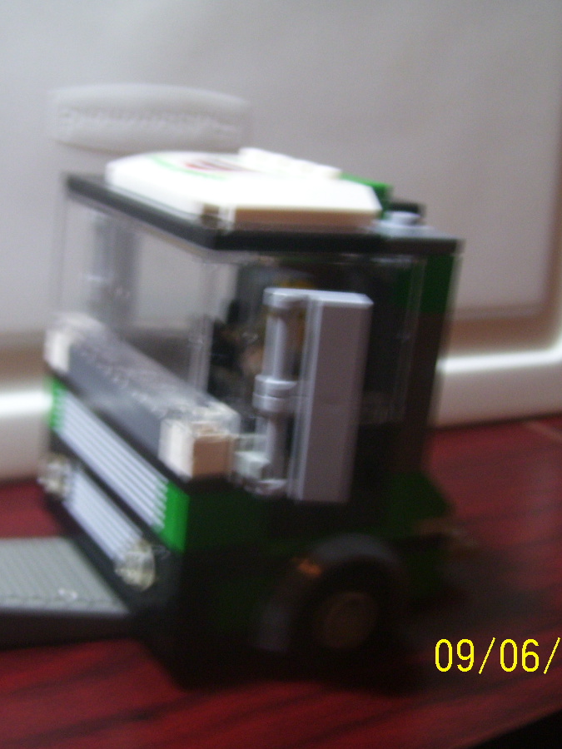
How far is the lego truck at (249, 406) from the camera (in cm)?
19.6
